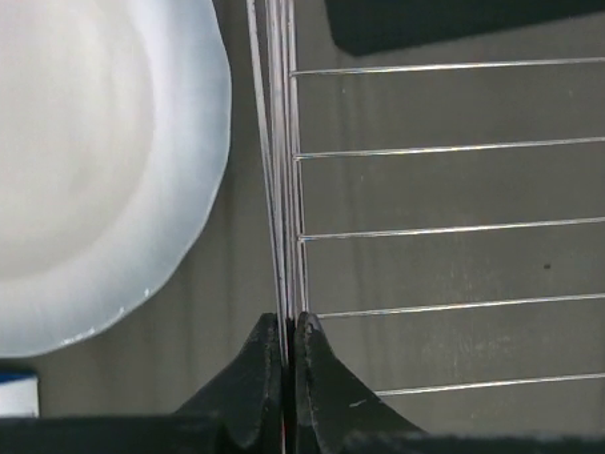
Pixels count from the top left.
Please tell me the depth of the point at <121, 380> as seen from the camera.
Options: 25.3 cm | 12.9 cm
25.3 cm
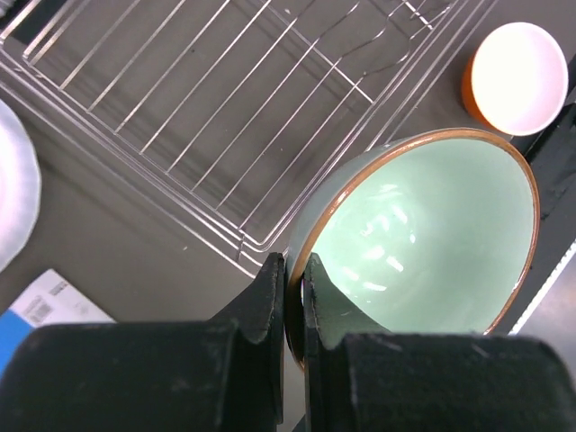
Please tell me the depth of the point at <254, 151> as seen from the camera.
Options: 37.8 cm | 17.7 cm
37.8 cm
